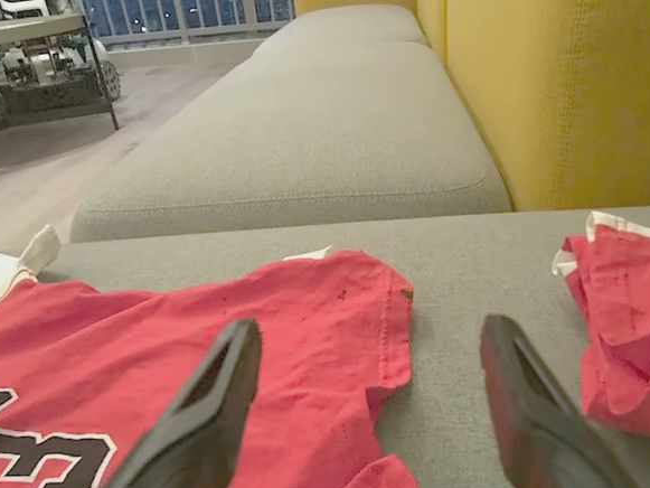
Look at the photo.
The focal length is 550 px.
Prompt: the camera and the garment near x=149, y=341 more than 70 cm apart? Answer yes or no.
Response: No.

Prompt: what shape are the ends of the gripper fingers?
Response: they're narrow with rounded tips.

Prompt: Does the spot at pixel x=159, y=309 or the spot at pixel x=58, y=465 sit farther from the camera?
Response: The spot at pixel x=159, y=309.

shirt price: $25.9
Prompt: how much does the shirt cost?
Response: the shirt costs $25.9.

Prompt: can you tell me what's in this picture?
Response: two dark gripper fingers reach over red fabric with white trim on a grey cushioned seat, with a yellow backrest to the right and a table and railing in the background.

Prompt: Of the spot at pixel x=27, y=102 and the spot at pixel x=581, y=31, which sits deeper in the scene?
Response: The spot at pixel x=27, y=102.

